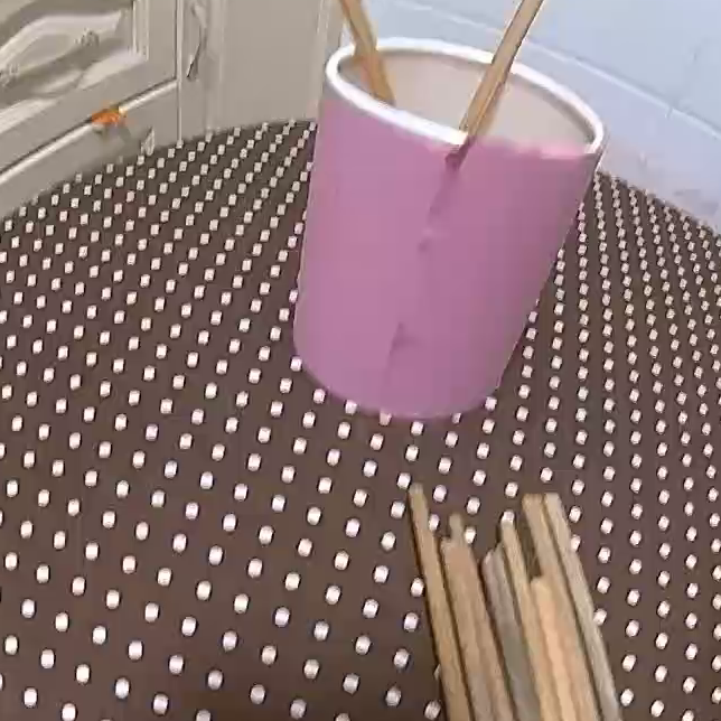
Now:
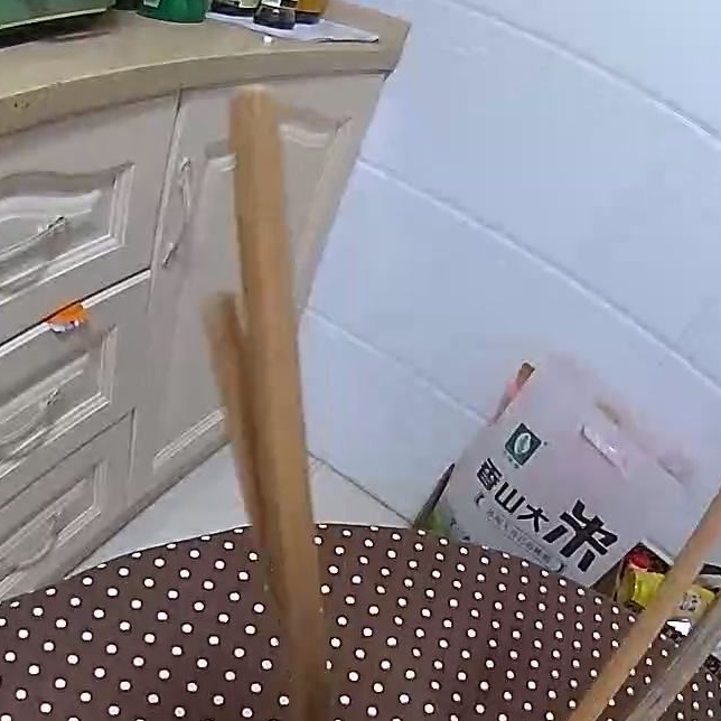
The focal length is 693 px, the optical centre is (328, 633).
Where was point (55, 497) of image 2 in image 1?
hidden
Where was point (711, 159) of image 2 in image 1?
out of view
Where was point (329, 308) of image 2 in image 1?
hidden
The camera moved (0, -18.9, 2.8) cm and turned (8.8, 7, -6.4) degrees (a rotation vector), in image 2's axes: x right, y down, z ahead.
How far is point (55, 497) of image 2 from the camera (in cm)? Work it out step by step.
In image 1: hidden, so can't triangulate
Depth ~ 81.8 cm
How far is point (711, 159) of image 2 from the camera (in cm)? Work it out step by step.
In image 1: out of view, so can't triangulate
Depth ~ 58.4 cm
